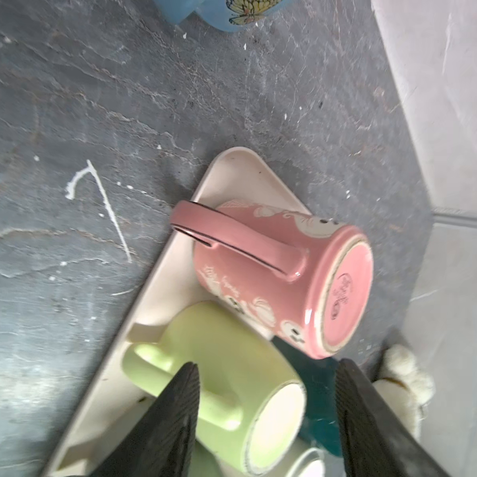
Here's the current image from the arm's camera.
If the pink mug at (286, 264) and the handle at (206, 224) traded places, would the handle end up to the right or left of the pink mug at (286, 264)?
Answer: right
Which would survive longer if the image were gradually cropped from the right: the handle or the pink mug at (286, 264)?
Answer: the handle
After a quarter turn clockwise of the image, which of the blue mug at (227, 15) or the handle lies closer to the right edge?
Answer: the blue mug
